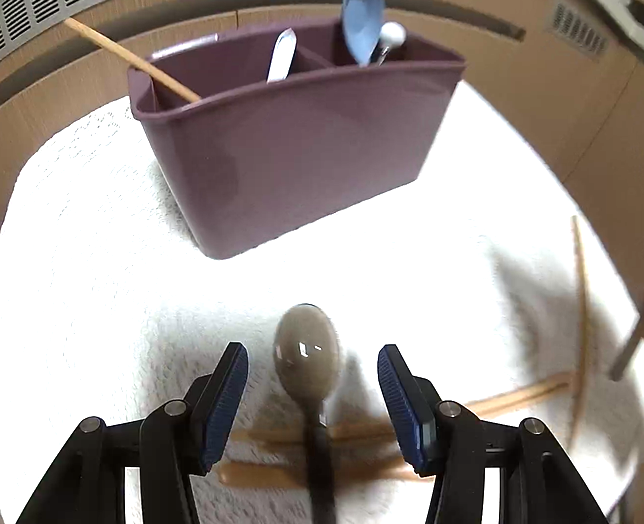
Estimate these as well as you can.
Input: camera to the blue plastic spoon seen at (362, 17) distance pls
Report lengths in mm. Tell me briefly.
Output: Approximately 154 mm.
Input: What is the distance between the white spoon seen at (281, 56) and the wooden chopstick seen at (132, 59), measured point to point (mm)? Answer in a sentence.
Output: I get 85 mm.
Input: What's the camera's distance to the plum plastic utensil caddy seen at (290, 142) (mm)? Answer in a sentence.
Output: The plum plastic utensil caddy seen at (290, 142) sits about 132 mm away.
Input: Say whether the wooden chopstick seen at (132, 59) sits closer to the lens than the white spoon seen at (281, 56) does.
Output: Yep.
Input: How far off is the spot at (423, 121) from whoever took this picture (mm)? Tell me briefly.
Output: Somewhere near 169 mm.
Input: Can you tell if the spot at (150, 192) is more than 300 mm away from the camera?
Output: Nope.
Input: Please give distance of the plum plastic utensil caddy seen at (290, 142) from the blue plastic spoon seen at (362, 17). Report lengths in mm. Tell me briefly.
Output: Roughly 120 mm in a straight line.
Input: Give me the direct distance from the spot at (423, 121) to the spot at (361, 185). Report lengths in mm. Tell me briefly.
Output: Roughly 59 mm.
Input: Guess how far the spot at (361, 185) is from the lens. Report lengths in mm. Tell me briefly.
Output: Estimated at 193 mm.
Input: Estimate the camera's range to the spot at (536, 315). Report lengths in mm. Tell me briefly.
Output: Somewhere near 178 mm.
